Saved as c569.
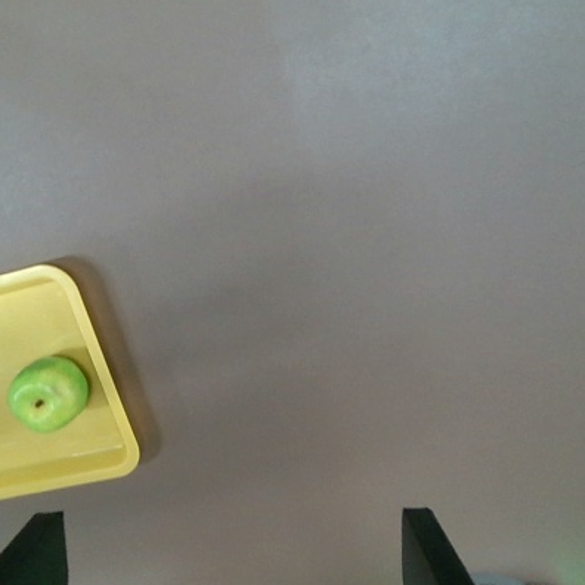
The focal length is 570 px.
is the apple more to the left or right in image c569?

Left.

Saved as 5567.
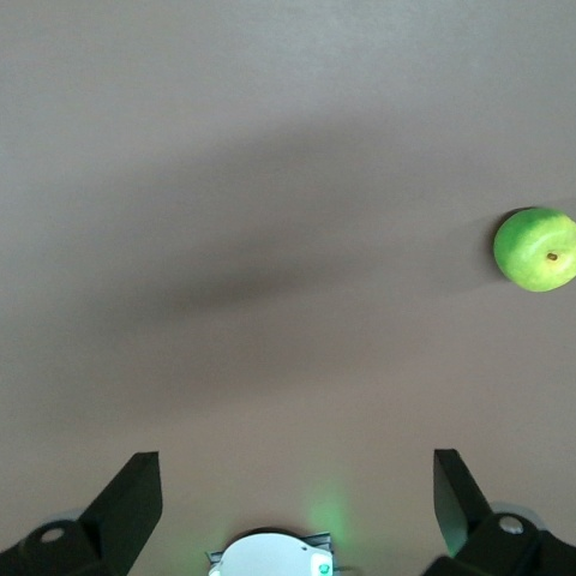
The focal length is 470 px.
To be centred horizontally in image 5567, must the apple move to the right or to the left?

Left.

